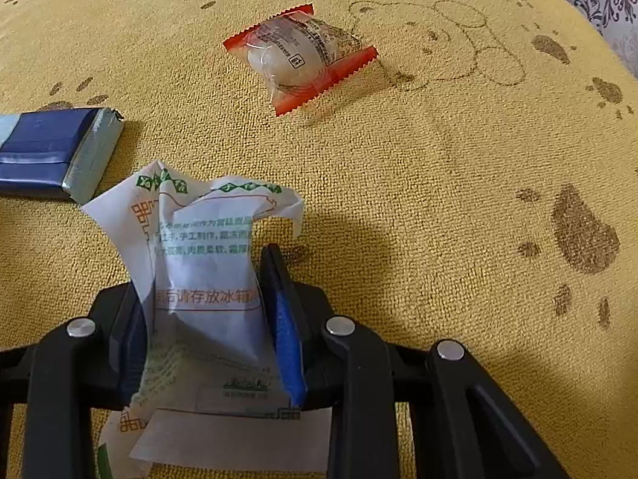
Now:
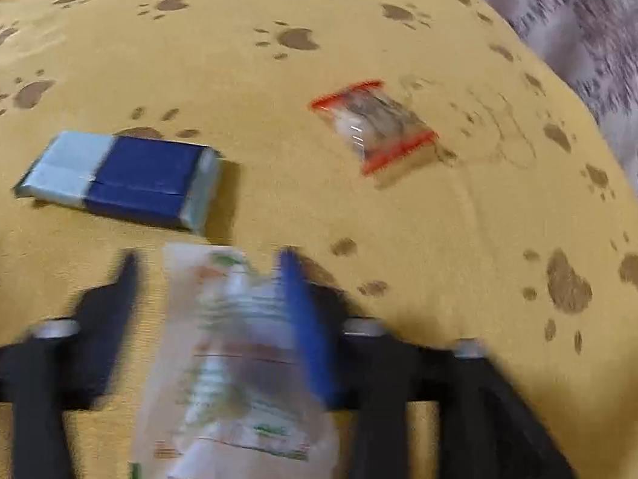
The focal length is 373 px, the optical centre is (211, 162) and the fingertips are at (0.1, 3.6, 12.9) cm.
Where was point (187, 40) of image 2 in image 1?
[116, 9]
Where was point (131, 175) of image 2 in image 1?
[25, 149]
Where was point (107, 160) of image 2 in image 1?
[8, 138]
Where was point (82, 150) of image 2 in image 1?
out of view
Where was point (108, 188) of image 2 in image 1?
[4, 166]
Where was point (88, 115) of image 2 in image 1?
[13, 100]
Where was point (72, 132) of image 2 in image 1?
out of view
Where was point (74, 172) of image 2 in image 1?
out of view
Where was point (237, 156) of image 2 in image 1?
[140, 114]
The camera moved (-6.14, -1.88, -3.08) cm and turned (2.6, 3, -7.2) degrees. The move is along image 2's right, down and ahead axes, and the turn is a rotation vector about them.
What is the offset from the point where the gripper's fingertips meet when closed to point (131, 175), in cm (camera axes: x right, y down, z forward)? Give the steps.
In image 1: (25, 149)
Lens distortion: too large to triangulate
Estimated depth ~ 20.5 cm
Right of the camera = (x - centre x) * depth / focal length = (131 - 211) * 20.5 / 373 = -4.4 cm
Down from the camera = (y - centre y) * depth / focal length = (175 - 162) * 20.5 / 373 = 0.7 cm
From the fingertips = (right, down, depth) - fingertips = (-4.4, 0.7, 20.5) - (0.1, 3.6, 12.9) = (-4.5, -2.9, 7.6) cm
Would closing now pinch that exact spot? no
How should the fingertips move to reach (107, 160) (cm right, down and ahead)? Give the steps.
In image 1: (8, 138)
Lens distortion: too large to triangulate
Estimated depth ~ 21.5 cm
Right of the camera ~ -6.2 cm
Down from the camera ~ -0.1 cm
From the fingertips = (right, down, depth) - fingertips = (-6.2, -0.1, 21.5) - (0.1, 3.6, 12.9) = (-6.3, -3.7, 8.6) cm
Would closing now pinch that exact spot? no
